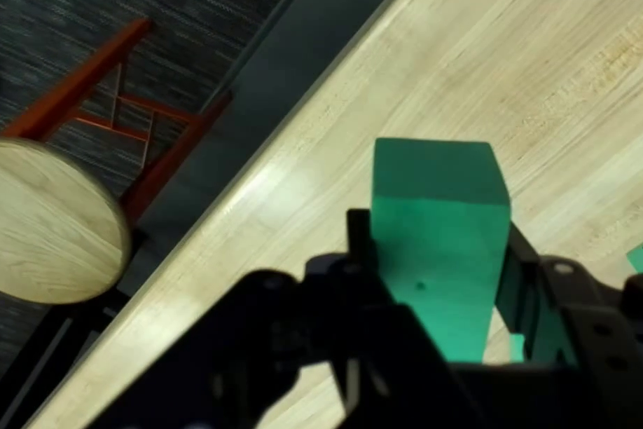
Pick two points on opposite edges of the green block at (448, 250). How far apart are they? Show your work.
True size ≈ 3.5 cm
Opposite edges: (377, 247), (504, 253)
Size in the image = √((504 - 377)² + (253 - 247)²) = 127 px
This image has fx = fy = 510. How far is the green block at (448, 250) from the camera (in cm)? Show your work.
Distance from the camera = focal length · true size / size in the image = 510 · 3.5 / 127 = 14.1 cm
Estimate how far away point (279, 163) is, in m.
0.420
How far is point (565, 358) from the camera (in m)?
0.099
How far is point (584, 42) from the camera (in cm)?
36.2
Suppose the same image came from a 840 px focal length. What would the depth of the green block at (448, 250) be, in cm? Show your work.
Distance from the camera = focal length · true size / size in the image = 840 · 3.5 / 127 = 23.1 cm
